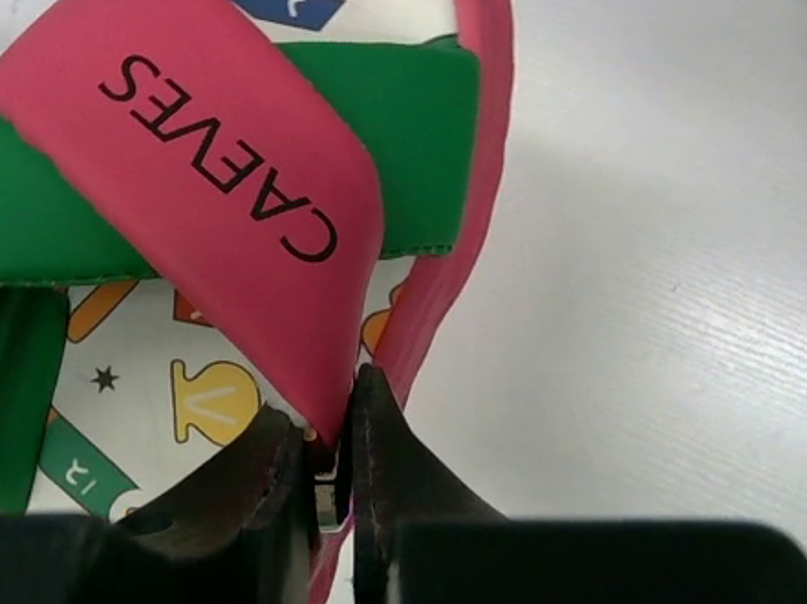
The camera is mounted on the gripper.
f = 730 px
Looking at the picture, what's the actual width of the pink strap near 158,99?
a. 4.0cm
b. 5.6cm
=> a
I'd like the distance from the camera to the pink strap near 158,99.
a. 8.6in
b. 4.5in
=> b
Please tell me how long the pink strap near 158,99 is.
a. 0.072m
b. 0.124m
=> a
